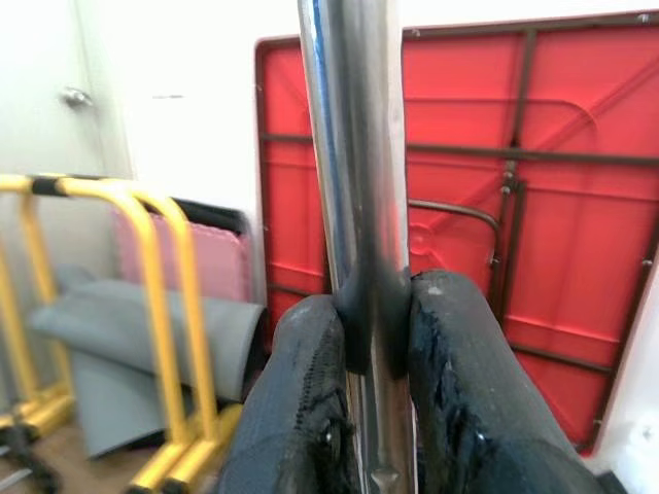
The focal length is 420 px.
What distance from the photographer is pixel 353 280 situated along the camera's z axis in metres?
0.09

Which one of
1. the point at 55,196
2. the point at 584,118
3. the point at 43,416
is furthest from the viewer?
the point at 43,416

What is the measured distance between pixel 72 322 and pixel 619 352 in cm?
127.5

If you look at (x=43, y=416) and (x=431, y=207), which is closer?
(x=431, y=207)

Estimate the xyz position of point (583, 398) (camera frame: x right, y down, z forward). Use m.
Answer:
(0.530, 0.327, 0.871)

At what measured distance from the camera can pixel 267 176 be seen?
3.585 feet

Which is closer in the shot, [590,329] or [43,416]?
[590,329]

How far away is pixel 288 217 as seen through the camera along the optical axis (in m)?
1.10

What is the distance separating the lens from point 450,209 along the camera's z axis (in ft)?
2.76

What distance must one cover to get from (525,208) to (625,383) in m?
0.44

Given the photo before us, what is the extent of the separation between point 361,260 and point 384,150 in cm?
2.2

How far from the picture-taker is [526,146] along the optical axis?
793 millimetres

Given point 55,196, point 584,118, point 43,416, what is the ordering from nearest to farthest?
1. point 584,118
2. point 55,196
3. point 43,416

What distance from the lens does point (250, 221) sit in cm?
124.3

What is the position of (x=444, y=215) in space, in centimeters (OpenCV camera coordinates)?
(24.5, -5.6, 89.3)

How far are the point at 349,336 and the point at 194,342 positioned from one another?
3.315 feet

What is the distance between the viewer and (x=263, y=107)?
3.409ft

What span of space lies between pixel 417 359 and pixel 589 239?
857mm

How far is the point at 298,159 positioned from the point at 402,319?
979mm

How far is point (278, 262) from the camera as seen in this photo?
3.798 feet

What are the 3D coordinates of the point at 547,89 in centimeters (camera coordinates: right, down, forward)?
(39.3, -27.5, 75.3)

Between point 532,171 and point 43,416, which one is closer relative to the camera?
point 532,171

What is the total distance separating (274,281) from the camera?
118.0 cm
